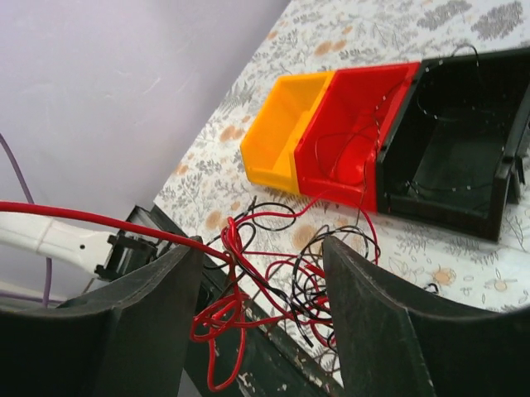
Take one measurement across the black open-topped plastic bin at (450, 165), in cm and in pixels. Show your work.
Actual size: about 17.7 cm
Edge pixels: (437, 224), (479, 54)
Apparent size = sqrt((479 - 437)^2 + (224 - 54)^2) = 175 px
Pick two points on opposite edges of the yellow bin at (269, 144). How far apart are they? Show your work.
Actual size: about 18.3 cm
Edge pixels: (265, 185), (297, 75)
Apparent size = sqrt((297 - 265)^2 + (185 - 75)^2) = 115 px
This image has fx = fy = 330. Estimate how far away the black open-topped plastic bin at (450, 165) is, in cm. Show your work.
Distance = focal length * actual size / apparent size = 330 * 17.7 / 175 = 33.4 cm
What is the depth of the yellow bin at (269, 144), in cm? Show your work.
Distance = focal length * actual size / apparent size = 330 * 18.3 / 115 = 52.5 cm
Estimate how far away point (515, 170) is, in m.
0.267
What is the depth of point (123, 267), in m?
0.476
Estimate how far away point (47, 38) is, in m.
0.621
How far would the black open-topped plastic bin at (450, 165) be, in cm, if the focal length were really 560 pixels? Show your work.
Distance = focal length * actual size / apparent size = 560 * 17.7 / 175 = 56.6 cm
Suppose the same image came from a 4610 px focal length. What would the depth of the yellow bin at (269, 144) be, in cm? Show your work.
Distance = focal length * actual size / apparent size = 4610 * 18.3 / 115 = 733.6 cm
